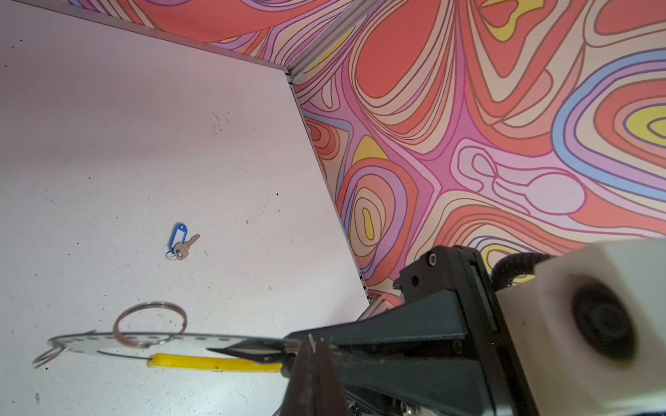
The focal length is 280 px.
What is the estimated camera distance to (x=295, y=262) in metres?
0.639

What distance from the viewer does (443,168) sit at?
714 mm

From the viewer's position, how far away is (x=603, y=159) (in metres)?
0.559

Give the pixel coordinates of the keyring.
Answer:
[107,341]

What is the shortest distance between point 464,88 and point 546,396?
0.667 meters

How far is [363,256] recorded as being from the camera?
887mm

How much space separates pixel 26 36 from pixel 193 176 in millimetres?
285

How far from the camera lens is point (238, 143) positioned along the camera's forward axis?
609mm

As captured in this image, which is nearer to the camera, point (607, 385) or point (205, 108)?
point (607, 385)

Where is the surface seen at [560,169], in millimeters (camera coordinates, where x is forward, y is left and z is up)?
(594, -458, 74)

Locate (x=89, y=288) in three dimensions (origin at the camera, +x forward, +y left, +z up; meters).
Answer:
(0.339, 0.320, -0.099)

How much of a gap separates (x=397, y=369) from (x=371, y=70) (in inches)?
30.60

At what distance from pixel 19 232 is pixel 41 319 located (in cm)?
10.0

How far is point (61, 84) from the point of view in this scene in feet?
1.230

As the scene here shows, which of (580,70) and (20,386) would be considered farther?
(580,70)

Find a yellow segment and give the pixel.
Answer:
(214, 362)

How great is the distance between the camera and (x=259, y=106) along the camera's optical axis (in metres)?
0.700

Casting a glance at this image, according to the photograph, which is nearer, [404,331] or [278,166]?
[404,331]

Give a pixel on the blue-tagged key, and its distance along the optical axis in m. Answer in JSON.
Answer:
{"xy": [181, 244], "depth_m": 0.446}

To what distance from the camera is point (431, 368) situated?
0.117 m
